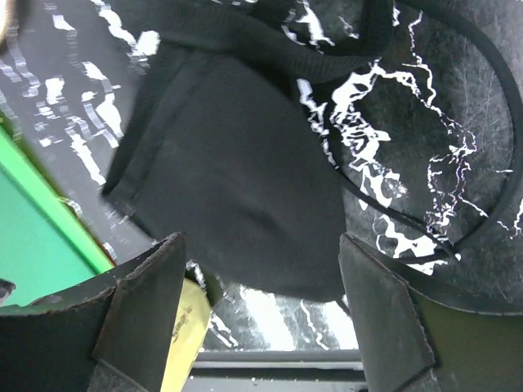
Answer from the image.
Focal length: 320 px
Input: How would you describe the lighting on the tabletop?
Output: Uneven, with bright dotted reflections
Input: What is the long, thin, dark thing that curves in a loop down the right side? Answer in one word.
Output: Strap
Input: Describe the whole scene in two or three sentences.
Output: A piece of black fabric with a band and a long thin strap lies on a glossy dark surface with white marble-like veins. A bright green object is at the left edge and part of something yellow shows near the bottom. Two dark gripper fingers reach in from the bottom of the view.
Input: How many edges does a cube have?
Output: A cube has twelve edges.
Input: Tell me how much farther the gripper must advance to line up with the spot seen at <237, 180>. Report lengths in cm.
Output: 5.1 cm more.
Input: How far must I translate sideways so my jaws align with the spot seen at <237, 180>? Report lengths in cm.
Output: 1.4 cm left to line up with the spot seen at <237, 180>.
